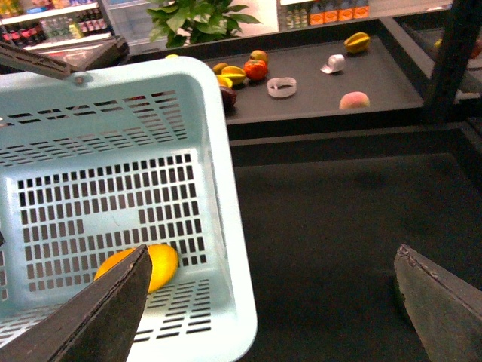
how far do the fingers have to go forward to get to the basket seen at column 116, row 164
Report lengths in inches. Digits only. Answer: 13.4
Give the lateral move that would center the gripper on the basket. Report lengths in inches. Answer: left by 7.9
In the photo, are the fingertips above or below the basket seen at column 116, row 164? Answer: below
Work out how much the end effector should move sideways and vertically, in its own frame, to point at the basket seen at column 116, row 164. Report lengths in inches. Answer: left by 7.9, then down by 5.3
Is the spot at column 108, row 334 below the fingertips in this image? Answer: yes
